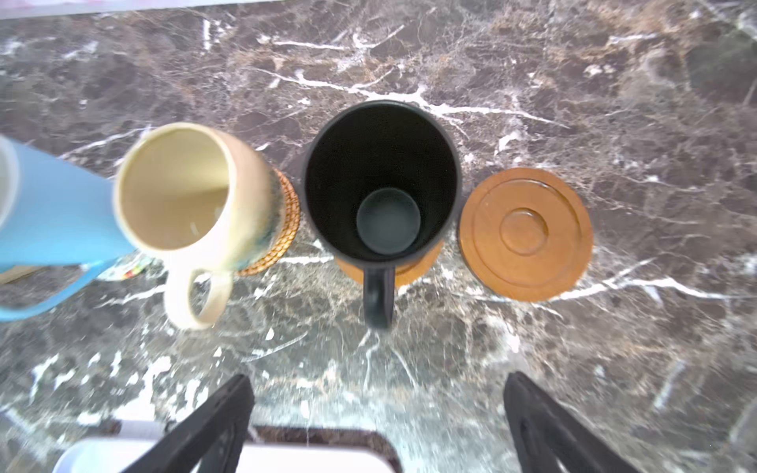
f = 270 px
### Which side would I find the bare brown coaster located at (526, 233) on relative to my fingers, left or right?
right

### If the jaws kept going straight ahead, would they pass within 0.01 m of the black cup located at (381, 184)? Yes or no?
No.

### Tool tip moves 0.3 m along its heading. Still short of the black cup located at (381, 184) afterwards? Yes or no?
No.

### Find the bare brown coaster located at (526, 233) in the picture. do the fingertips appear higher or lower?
Lower.

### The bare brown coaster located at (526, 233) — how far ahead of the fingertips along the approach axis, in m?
0.144

